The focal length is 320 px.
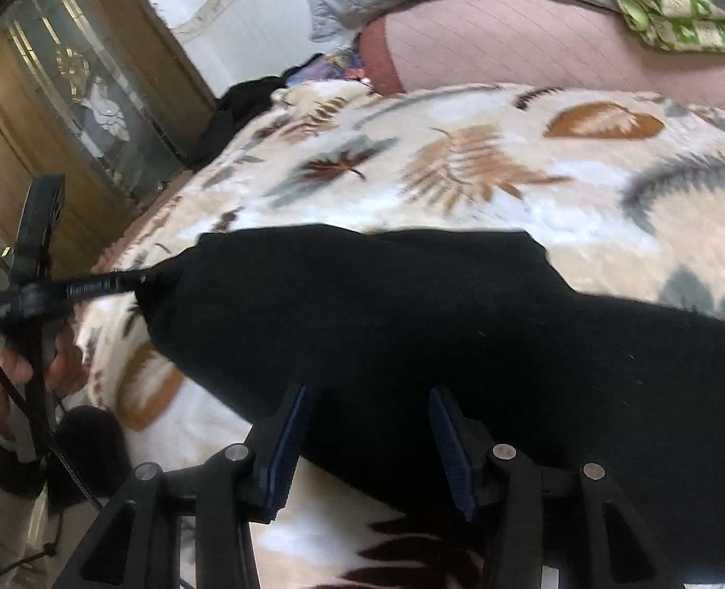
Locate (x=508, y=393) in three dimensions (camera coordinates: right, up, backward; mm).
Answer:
(58, -39, -113)

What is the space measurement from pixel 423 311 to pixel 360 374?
0.040 meters

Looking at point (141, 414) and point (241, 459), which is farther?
point (141, 414)

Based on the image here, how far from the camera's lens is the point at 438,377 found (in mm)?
127

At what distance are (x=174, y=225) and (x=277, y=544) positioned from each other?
42.2 cm

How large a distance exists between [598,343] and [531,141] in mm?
225

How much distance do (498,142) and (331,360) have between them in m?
0.257

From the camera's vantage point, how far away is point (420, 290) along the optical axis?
14.9cm

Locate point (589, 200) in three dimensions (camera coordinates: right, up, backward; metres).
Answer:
(0.160, 0.069, -0.178)

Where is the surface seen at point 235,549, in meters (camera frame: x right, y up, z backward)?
(-0.024, -0.048, -0.042)

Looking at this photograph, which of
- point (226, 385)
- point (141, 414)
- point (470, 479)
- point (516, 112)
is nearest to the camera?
point (470, 479)

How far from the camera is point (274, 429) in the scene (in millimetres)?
86

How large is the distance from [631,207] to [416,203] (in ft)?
0.562

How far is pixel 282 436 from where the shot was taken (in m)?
0.083

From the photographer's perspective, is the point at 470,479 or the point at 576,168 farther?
the point at 576,168

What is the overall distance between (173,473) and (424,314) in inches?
4.57

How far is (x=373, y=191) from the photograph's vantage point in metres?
0.287

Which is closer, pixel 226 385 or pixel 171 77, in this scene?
pixel 226 385

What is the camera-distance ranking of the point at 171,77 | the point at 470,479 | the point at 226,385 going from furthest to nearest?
1. the point at 171,77
2. the point at 226,385
3. the point at 470,479

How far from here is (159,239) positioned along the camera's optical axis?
384mm

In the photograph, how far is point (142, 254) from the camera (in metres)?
0.448

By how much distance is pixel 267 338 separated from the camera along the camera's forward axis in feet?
0.571

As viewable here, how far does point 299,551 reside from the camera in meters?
0.115
